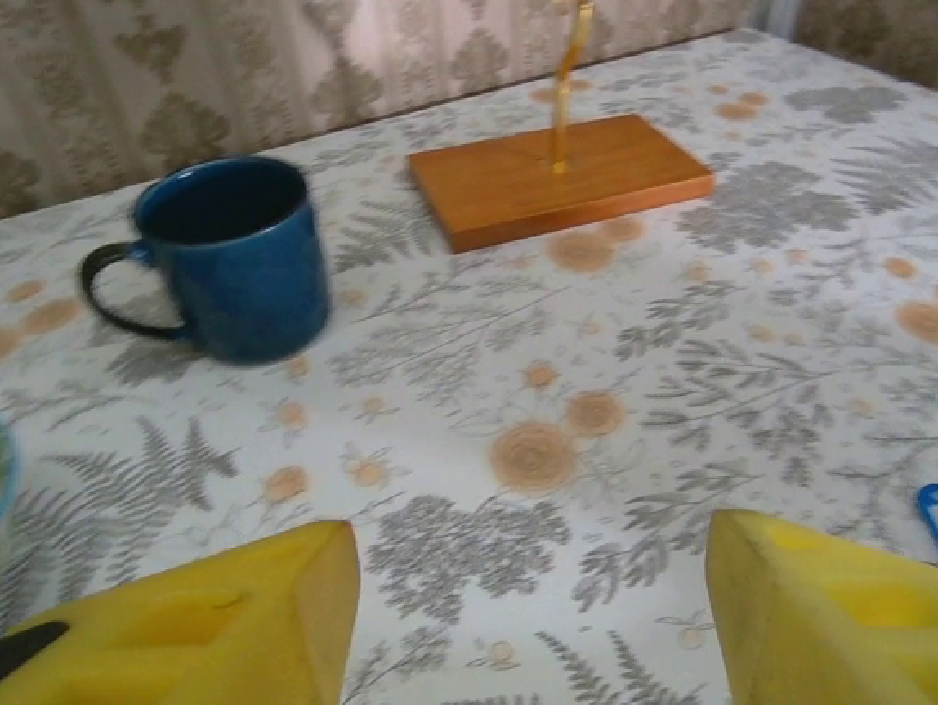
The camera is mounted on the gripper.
**If someone wants the gripper to back off from the dark blue mug, which way, right or left, should they move it in the camera's view?**
Right.

**Would the dark blue mug sit on the left once the photo is rotated through 180 degrees?**
No.

